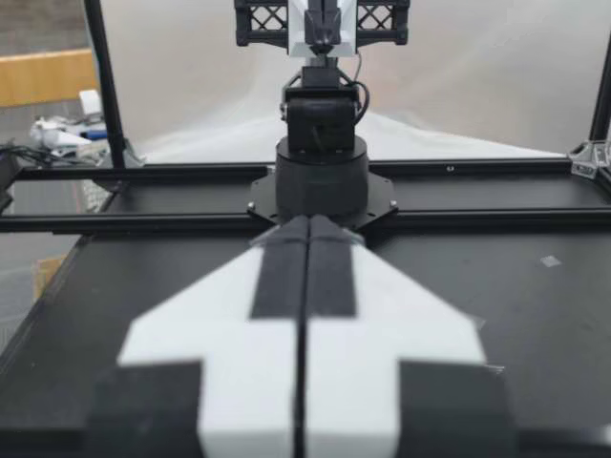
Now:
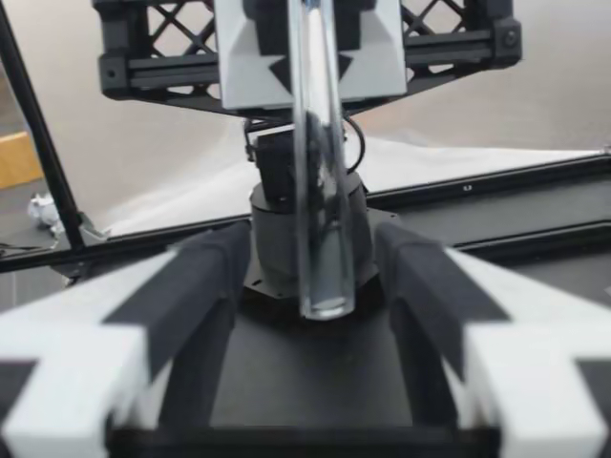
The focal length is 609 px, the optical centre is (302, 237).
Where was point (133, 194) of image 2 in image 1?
[170, 130]
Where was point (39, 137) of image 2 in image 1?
[103, 70]
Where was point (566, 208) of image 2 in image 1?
[526, 196]
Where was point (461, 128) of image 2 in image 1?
[454, 117]
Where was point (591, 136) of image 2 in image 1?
[559, 142]
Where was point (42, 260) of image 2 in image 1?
[87, 174]
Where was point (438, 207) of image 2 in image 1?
[424, 180]
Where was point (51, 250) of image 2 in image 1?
[95, 167]
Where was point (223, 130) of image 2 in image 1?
[255, 87]
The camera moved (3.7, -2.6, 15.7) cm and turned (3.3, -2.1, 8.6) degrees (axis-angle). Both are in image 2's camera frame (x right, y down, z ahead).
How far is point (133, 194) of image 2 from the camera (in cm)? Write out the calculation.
Match in image 1: (170, 130)
Lens distortion: small
Corrected for the turn = (170, 130) rotated by (-3.3, 2.1, -8.6) degrees = (182, 185)
Shift in x = 182 - 133 = 49 px
Pixels from centre = 182 - 302 = -120 px
Depth = (focal length * move right - pixels from centre * move ahead) / shift = (609 * 3.7 - (-120) * 15.7) / 49 = (2253.3 - (-1884)) / 49 = 4137.3 / 49 = 84.4 cm
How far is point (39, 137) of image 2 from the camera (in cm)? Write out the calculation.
Match in image 1: (103, 70)
Lens distortion: small
Corrected for the turn = (103, 70) rotated by (-3.3, 2.1, -8.6) degrees = (110, 138)
Shift in x = 110 - 39 = 71 px
Pixels from centre = 110 - 302 = -192 px
Depth = (focal length * move right - pixels from centre * move ahead) / shift = (609 * 3.7 - (-192) * 15.7) / 71 = (2253.3 - (-3014.4)) / 71 = 5267.7 / 71 = 74.2 cm
